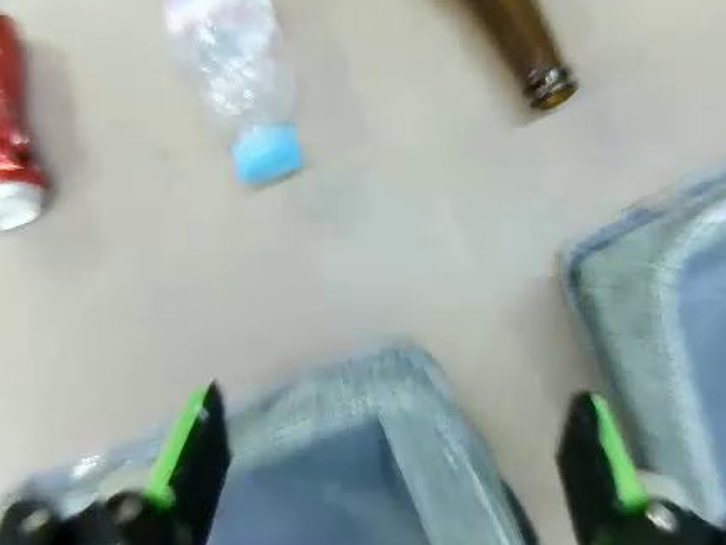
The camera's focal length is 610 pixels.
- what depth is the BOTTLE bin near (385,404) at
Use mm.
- 199 mm.
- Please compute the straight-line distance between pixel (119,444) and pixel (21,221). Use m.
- 0.145 m.
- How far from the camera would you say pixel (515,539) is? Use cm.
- 20.2 cm.
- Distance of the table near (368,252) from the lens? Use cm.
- 31.2 cm.
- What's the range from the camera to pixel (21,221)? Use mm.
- 329 mm.
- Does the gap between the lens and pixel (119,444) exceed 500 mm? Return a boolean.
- False
